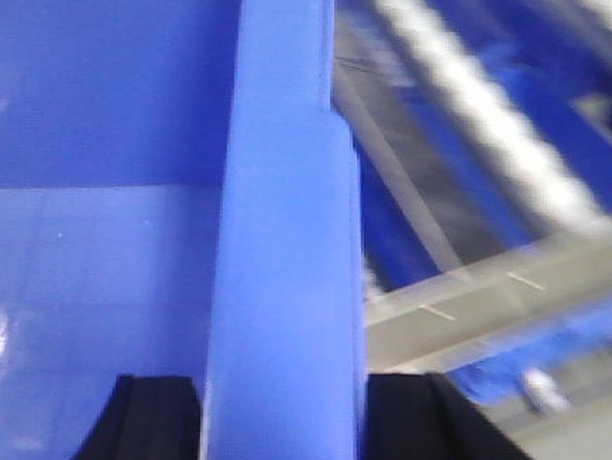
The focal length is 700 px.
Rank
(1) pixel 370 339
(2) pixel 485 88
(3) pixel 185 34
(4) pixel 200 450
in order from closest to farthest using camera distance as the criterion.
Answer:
(4) pixel 200 450 → (3) pixel 185 34 → (1) pixel 370 339 → (2) pixel 485 88

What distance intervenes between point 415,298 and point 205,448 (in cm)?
26.4

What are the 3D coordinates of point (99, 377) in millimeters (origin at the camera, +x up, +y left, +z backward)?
(-58, 81, -270)

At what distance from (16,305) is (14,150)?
6.7 centimetres

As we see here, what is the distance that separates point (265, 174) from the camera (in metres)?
0.104

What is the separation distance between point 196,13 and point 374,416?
0.162 meters

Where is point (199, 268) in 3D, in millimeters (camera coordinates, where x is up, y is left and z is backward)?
(-17, 47, -304)

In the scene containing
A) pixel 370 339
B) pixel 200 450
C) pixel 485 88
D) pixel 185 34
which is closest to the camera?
pixel 200 450

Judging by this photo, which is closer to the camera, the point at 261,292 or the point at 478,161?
the point at 261,292

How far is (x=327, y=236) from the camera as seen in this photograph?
0.116m

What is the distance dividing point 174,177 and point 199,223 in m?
0.024

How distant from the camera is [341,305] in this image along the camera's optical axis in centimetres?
11.0

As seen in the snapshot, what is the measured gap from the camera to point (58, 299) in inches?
11.68

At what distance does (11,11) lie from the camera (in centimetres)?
23.2

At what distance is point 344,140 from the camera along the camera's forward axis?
4.63 inches

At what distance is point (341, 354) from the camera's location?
0.339 feet

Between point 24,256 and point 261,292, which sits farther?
point 24,256

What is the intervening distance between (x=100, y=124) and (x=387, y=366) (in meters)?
0.176

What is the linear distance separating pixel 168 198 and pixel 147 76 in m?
0.071

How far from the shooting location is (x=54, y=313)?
11.57 inches

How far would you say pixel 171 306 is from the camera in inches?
11.52

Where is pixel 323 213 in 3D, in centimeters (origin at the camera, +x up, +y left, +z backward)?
(0.2, -0.3, -10.6)
